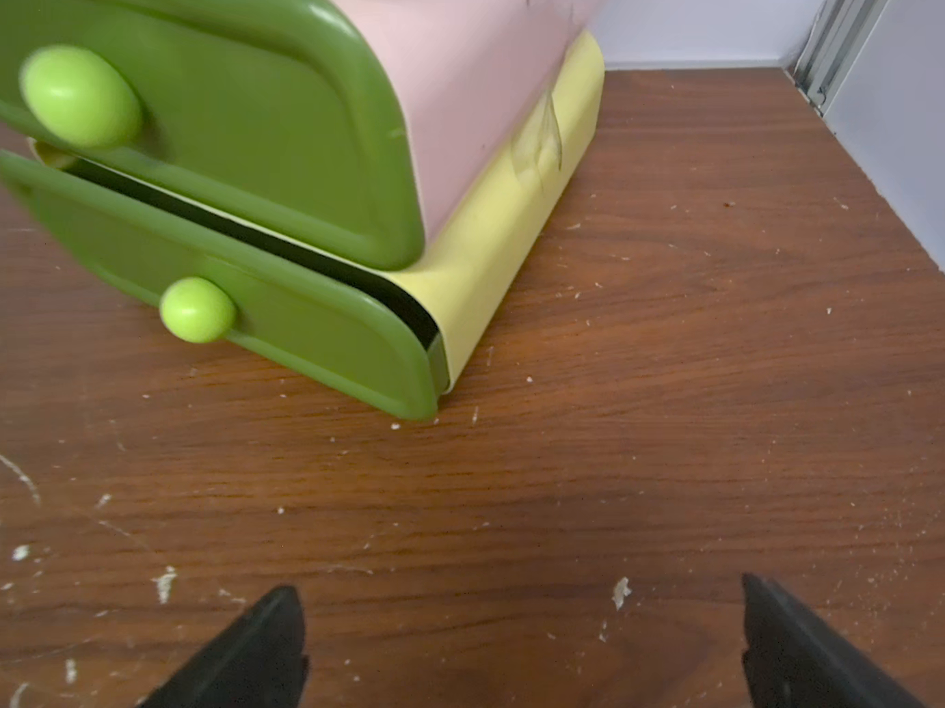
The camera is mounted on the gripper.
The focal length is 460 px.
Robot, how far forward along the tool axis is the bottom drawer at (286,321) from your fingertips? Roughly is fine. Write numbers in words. Ten centimetres.
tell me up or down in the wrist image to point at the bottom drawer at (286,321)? Up.
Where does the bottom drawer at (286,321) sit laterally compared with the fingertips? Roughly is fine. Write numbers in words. Left nine centimetres.
